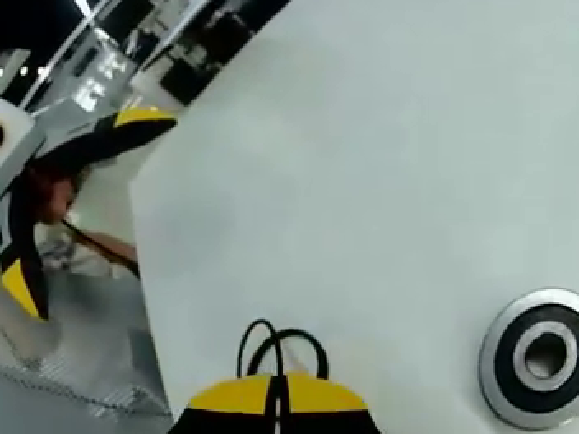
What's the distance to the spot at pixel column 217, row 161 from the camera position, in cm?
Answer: About 32.6 centimetres
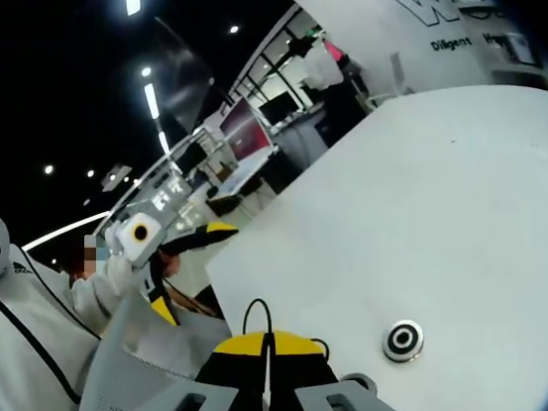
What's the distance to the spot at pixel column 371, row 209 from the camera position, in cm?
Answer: About 34.9 centimetres
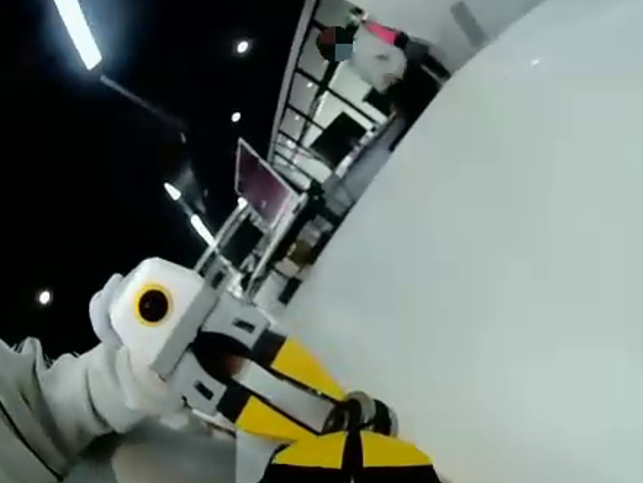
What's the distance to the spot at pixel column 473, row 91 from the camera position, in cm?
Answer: About 45.9 centimetres
